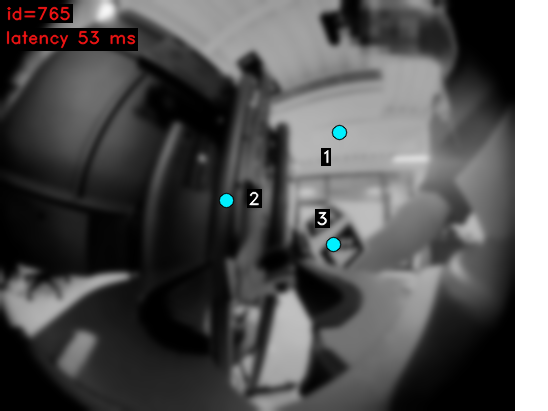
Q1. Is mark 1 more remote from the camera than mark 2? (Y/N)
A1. Y

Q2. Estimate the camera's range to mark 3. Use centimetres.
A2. 12.6 cm

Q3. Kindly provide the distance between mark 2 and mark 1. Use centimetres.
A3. 282.6 cm

